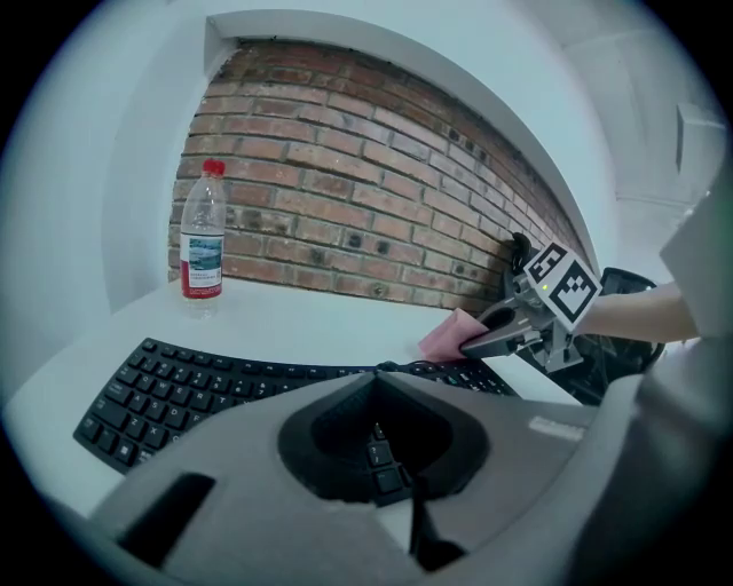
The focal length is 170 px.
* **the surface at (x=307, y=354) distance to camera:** 21.1 cm
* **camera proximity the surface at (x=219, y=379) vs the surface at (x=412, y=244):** the surface at (x=219, y=379)
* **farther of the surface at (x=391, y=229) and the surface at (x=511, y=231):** the surface at (x=511, y=231)
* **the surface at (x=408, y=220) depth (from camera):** 45.2 cm
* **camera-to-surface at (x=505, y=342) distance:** 18.1 cm
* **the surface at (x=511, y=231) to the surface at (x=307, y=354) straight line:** 81.8 cm
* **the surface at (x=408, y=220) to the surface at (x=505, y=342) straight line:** 38.2 cm
